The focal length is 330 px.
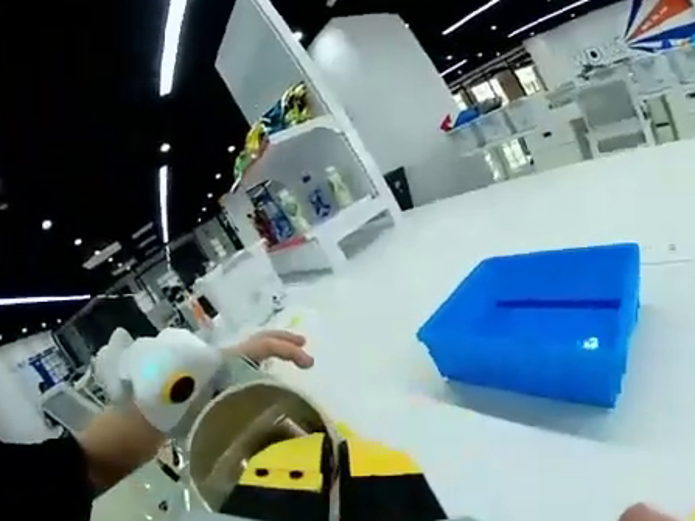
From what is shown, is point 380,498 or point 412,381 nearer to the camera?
point 380,498

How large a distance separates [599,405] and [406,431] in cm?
20.7

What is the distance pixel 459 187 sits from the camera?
9.384ft

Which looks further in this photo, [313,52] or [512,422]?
[313,52]

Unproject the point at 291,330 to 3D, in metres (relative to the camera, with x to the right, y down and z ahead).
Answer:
(-0.147, 0.185, 0.843)

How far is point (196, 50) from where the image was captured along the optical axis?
2.385m

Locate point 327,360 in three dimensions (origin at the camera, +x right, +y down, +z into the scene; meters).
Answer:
(-0.036, 0.183, 0.583)

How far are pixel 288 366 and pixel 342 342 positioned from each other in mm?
130

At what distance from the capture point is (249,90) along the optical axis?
155.2cm

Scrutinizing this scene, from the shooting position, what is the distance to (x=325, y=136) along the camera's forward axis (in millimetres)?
1272

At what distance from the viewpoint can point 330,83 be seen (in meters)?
3.055

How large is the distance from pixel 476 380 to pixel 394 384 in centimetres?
12.6

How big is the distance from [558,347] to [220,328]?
4.495ft

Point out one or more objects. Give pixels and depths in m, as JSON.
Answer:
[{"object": "blue box", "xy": [535, 324], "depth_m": 0.354}]

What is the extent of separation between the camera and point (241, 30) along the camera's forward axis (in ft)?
4.178

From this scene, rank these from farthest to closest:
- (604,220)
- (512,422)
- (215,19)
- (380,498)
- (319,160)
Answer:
1. (215,19)
2. (319,160)
3. (604,220)
4. (512,422)
5. (380,498)

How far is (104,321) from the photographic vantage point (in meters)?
5.356

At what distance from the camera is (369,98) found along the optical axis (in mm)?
2872
